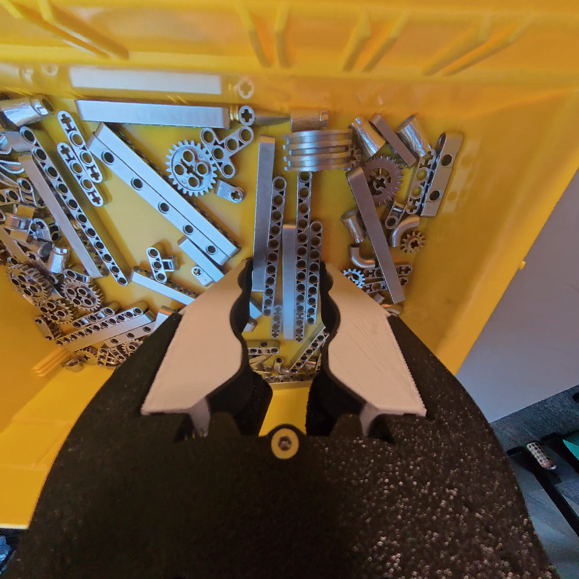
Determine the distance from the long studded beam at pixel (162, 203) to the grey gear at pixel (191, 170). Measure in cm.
2.4 cm
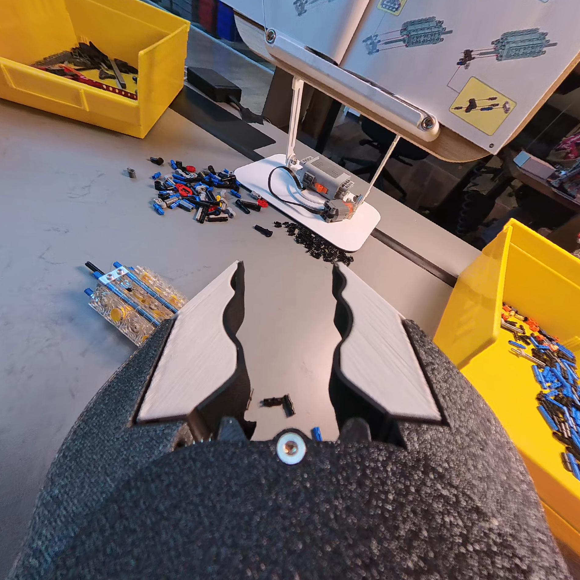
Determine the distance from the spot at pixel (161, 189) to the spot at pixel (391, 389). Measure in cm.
33.8 cm
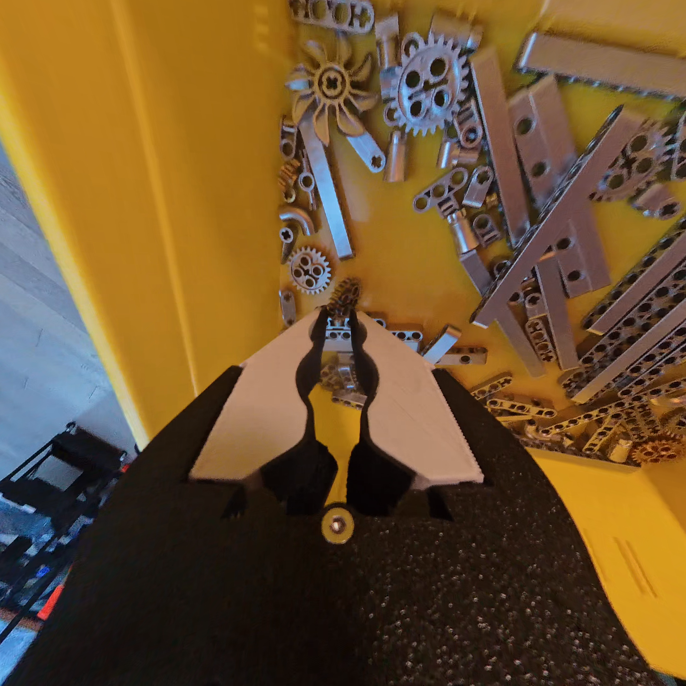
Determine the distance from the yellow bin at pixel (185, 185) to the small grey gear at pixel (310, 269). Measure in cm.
7.7 cm
